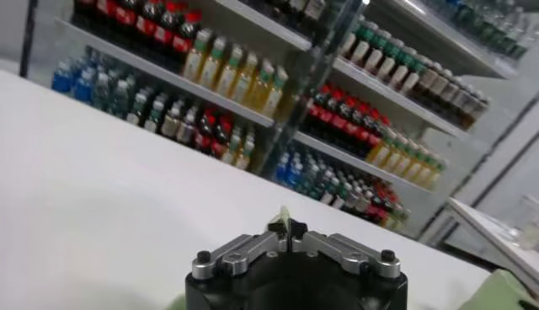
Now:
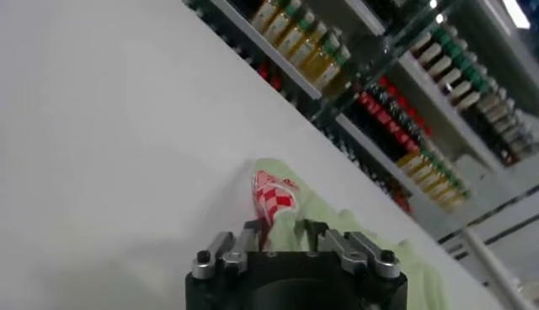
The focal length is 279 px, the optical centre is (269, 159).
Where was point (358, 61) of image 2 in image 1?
[297, 79]
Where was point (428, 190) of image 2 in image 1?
[404, 175]
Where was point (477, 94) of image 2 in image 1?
[416, 74]
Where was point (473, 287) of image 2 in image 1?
[467, 273]
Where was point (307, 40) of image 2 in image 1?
[243, 75]
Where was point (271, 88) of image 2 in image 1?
[203, 156]
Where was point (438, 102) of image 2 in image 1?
[383, 91]
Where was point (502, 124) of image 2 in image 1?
[447, 92]
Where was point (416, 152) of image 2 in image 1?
[380, 143]
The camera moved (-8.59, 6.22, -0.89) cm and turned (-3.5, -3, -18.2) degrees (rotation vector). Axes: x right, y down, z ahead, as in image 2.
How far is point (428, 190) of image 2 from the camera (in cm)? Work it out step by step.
In image 1: (404, 175)
Lens distortion: small
Without the rotation = (404, 175) rotated by (3.5, 3, 18.2) degrees = (412, 203)
Disparity in x = 412 - 428 = -16 px
Pixels from centre = 412 - 269 = 143 px
Depth = (focal length * move right - pixels from centre * move ahead) / disparity = (279 * (-8.59) - 143 * (-0.89)) / (-16) = (-2396.61 - (-127.27)) / (-16) = -2269.34 / (-16) = 141.8 cm
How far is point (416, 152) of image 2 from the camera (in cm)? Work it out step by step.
In image 1: (380, 143)
Lens distortion: small
Without the rotation = (380, 143) rotated by (3.5, 3, 18.2) degrees = (399, 164)
Disparity in x = 399 - 416 = -17 px
Pixels from centre = 399 - 269 = 130 px
Depth = (focal length * move right - pixels from centre * move ahead) / disparity = (279 * (-8.59) - 130 * (-0.89)) / (-17) = (-2396.61 - (-115.7)) / (-17) = -2280.91 / (-17) = 134.2 cm
